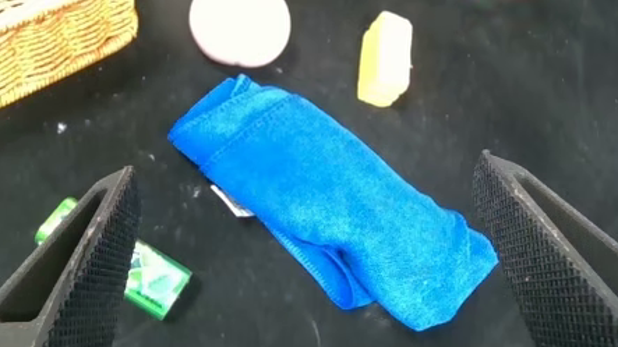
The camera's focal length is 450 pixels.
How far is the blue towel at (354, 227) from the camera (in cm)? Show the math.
Physical span: about 19.8 cm
Endpoints: (194, 106), (459, 306)
Apparent span = sqrt((459 - 194)^2 + (306 - 106)^2) = 332 px
Depth = focal length * physical span / apparent span = 450 * 19.8 / 332 = 26.8 cm
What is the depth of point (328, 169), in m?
0.267
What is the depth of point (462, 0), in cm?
43.2
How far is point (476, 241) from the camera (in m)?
0.270
